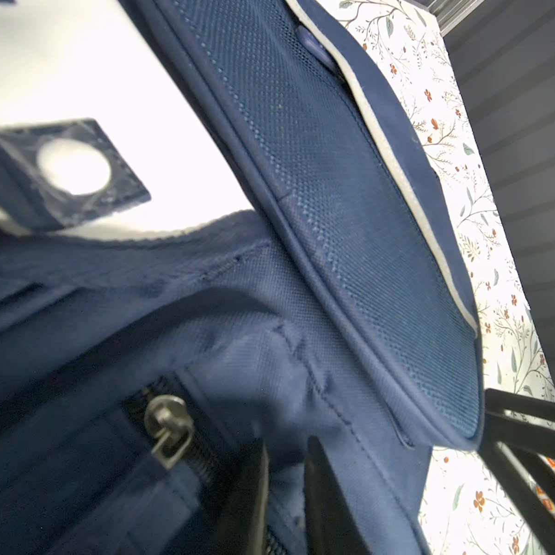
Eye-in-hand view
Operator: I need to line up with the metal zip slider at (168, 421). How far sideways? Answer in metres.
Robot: For the metal zip slider at (168, 421): 0.029 metres left.
